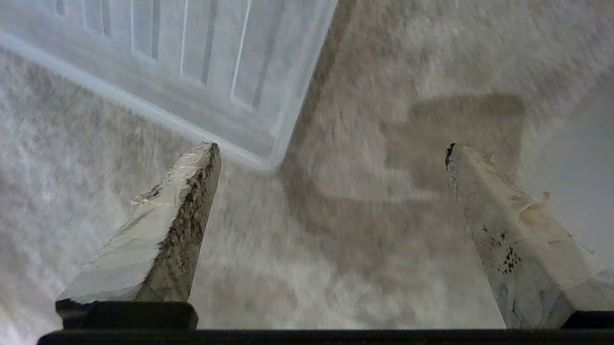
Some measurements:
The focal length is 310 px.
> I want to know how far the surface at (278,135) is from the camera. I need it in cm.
About 16.6cm.
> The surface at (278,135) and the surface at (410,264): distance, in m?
roughly 0.108m
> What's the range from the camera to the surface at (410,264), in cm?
It's 18.3cm away.
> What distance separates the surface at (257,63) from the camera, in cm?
The surface at (257,63) sits about 14.8cm away.
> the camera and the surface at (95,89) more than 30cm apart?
no
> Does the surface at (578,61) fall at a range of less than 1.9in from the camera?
no
